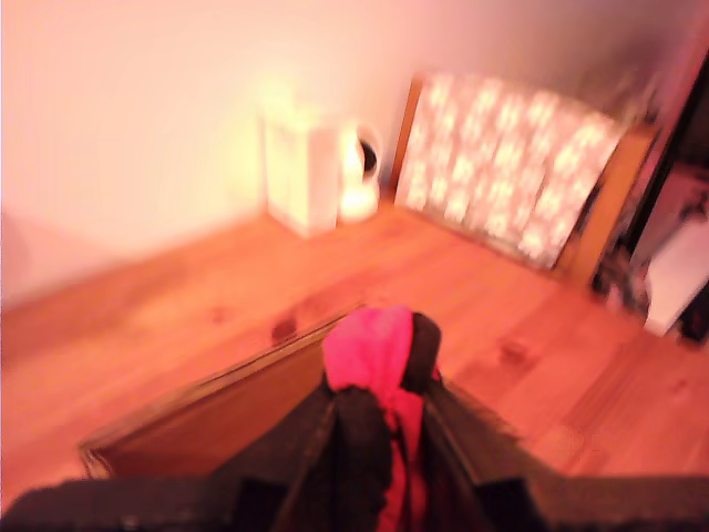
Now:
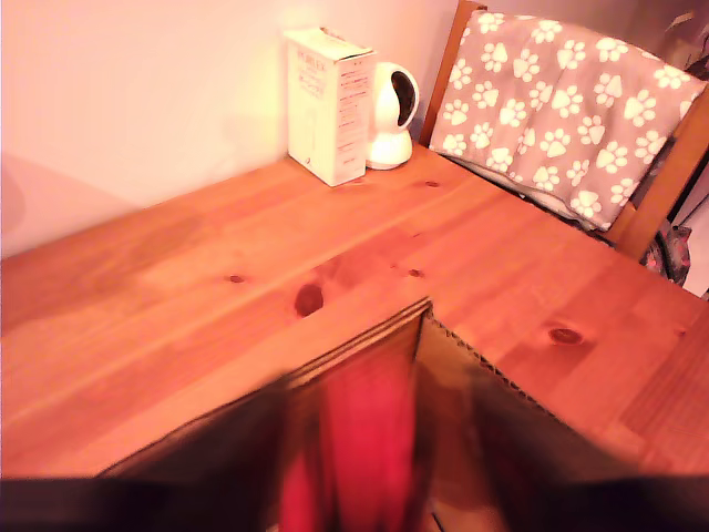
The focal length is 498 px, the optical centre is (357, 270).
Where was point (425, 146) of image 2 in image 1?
[391, 203]
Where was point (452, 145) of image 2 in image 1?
[414, 201]
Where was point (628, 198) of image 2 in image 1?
[567, 239]
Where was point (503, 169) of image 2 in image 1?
[459, 219]
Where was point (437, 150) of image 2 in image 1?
[401, 206]
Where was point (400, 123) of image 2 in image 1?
[364, 183]
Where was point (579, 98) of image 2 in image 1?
[519, 151]
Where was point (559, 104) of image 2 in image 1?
[503, 158]
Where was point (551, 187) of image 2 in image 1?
[500, 234]
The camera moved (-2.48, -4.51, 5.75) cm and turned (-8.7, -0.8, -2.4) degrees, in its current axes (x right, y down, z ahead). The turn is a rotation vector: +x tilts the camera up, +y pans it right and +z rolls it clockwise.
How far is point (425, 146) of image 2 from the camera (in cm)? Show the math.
In image 1: (391, 203)
Lens distortion: small
Without the rotation = (391, 203) rotated by (8.7, 0.8, 2.4) degrees = (404, 125)
Parallax in x = 404 − 425 = -21 px
Pixels from centre = 404 − 357 = 47 px
Depth = (focal length × move right − pixels from centre × move ahead) ÷ parallax = (498 × (-2.48) − 47 × 5.75) ÷ (-21) = (-1235.04 − 270.25) ÷ (-21) = -1505.29 ÷ (-21) = 71.7 cm
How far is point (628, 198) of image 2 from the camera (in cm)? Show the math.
In image 1: (567, 239)
Lens distortion: small
Without the rotation = (567, 239) rotated by (8.7, 0.8, 2.4) degrees = (582, 171)
Parallax in x = 582 − 628 = -46 px
Pixels from centre = 582 − 357 = 225 px
Depth = (focal length × move right − pixels from centre × move ahead) ÷ parallax = (498 × (-2.48) − 225 × 5.75) ÷ (-46) = (-1235.04 − 1293.75) ÷ (-46) = -2528.79 ÷ (-46) = 55.0 cm
